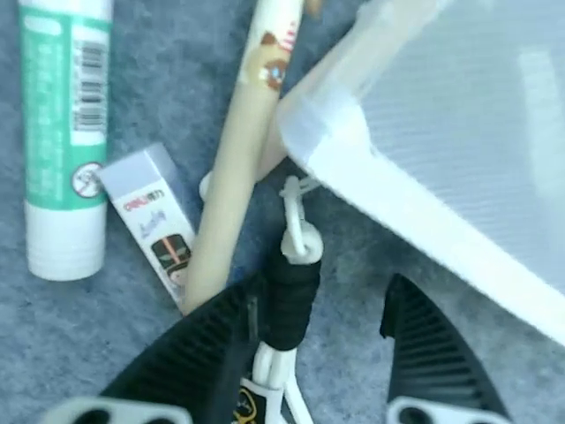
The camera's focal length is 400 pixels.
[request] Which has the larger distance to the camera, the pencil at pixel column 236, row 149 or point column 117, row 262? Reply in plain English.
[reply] Point column 117, row 262, I'd say.
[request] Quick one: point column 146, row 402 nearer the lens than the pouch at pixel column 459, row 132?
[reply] yes
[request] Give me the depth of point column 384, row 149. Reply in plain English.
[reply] Somewhere near 11.2 centimetres.
